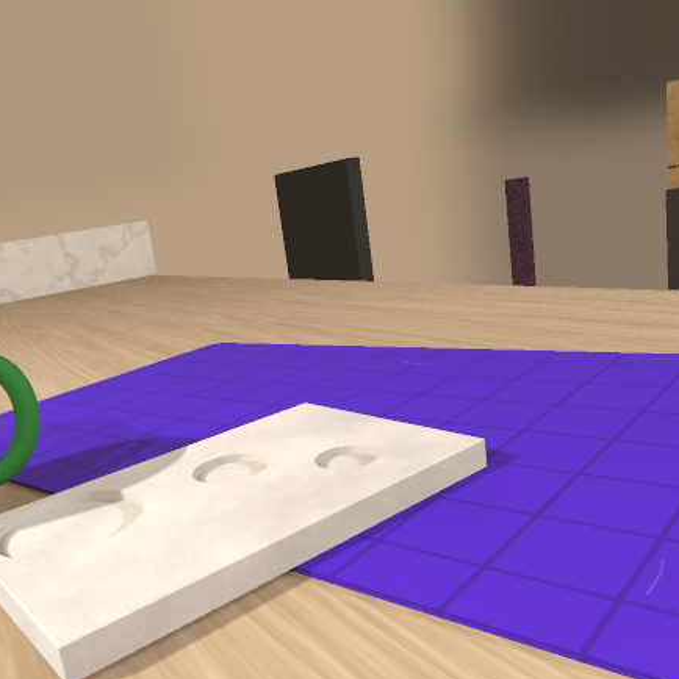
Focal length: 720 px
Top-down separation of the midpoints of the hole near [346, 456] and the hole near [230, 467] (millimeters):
46 mm
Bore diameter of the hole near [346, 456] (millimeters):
25 mm
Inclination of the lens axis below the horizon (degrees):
11 deg
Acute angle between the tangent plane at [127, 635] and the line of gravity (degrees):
0 deg
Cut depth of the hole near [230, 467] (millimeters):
4 mm
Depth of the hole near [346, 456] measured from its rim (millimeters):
4 mm
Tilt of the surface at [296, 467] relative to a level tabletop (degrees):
0 deg
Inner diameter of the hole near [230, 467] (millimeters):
31 mm
